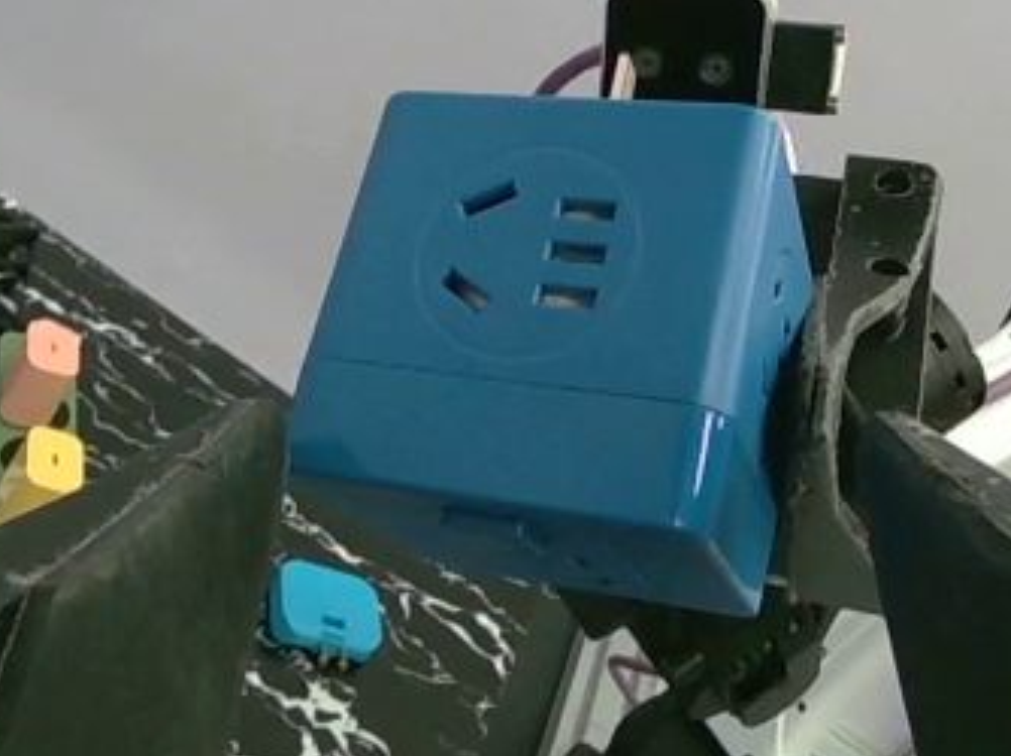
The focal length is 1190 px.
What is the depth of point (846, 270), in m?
0.23
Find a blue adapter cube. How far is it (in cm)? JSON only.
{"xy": [567, 300], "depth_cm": 15.1}
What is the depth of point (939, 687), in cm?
11.8
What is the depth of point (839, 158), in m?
0.82
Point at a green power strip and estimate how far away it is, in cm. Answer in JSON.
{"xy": [1, 436], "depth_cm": 63.8}
